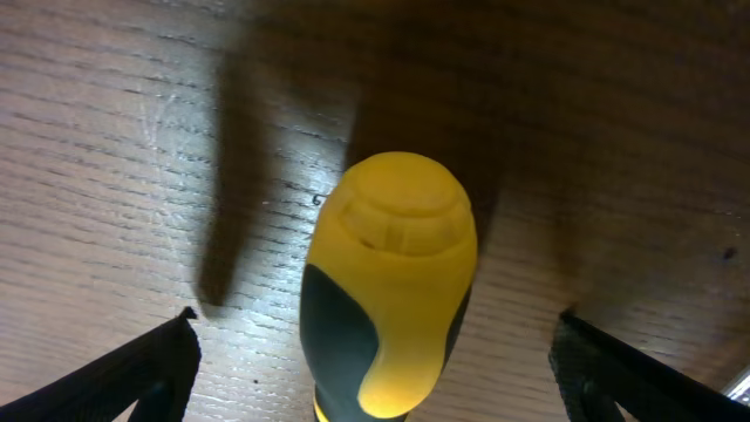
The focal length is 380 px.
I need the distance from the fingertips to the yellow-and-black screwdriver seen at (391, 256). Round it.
5 cm

